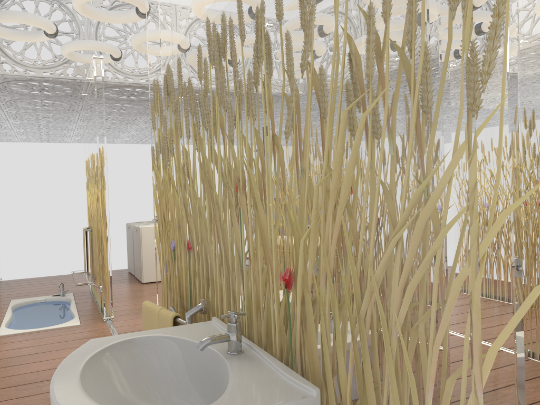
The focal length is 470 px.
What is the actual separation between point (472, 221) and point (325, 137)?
33cm

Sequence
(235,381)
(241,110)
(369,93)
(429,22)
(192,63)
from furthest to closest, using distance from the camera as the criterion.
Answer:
(192,63) → (241,110) → (235,381) → (369,93) → (429,22)

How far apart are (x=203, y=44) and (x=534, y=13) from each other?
106 inches

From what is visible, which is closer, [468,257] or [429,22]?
[468,257]

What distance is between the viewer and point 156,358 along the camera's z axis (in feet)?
4.05

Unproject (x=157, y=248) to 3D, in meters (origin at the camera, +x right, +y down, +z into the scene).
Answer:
(-0.50, 0.21, 2.11)

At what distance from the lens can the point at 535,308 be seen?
10.3 feet

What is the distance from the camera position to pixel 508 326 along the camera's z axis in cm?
53

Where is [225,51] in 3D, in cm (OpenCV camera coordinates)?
(-12, -39, 122)

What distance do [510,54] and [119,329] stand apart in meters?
4.30

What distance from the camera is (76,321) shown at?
461cm

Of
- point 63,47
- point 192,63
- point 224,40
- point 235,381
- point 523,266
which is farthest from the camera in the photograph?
point 63,47

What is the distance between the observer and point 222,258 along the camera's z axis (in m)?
1.31

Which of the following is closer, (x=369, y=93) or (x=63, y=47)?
(x=369, y=93)

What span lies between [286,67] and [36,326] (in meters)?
4.69

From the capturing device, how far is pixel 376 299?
2.26 feet

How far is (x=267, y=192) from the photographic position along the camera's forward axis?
40.3 inches

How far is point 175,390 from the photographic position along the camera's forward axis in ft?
3.87

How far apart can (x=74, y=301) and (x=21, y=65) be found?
3.09 metres

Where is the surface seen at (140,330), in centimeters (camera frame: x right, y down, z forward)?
(-118, 116, 423)

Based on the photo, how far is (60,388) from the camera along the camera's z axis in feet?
3.04

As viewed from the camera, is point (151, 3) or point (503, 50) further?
point (151, 3)

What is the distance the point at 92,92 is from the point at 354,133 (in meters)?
4.65
